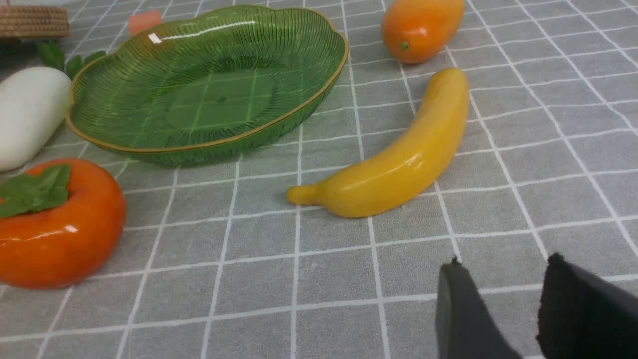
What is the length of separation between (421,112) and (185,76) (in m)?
0.274

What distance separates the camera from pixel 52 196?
26.9cm

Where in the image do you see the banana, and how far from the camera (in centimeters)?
(393, 159), 28.5 centimeters

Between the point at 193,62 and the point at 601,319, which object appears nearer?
the point at 601,319

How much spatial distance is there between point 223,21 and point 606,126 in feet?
1.229

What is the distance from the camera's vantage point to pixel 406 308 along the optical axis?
243mm

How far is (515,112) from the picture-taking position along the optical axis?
354 millimetres

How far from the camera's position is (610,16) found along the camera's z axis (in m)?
0.446

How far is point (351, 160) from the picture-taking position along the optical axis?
13.39 inches

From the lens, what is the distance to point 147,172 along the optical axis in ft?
1.188

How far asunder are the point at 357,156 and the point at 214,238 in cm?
12.1

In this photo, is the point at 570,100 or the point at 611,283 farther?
the point at 570,100

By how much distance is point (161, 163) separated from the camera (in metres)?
0.349

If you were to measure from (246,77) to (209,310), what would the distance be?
270 millimetres

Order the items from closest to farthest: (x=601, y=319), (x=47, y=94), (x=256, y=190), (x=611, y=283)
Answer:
(x=601, y=319)
(x=611, y=283)
(x=256, y=190)
(x=47, y=94)

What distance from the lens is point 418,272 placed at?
25.8 cm

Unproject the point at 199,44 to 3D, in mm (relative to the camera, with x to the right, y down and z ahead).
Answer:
(-138, -154, 486)

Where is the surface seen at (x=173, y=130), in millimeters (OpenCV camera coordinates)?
(-138, -51, 402)
